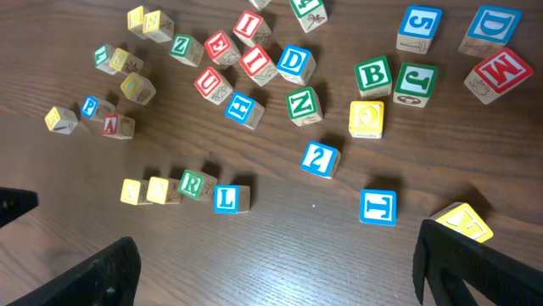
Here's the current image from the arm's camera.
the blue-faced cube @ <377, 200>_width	1 inch.
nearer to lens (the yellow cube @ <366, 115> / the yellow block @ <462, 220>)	The yellow block.
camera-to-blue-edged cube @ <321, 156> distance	11 inches.
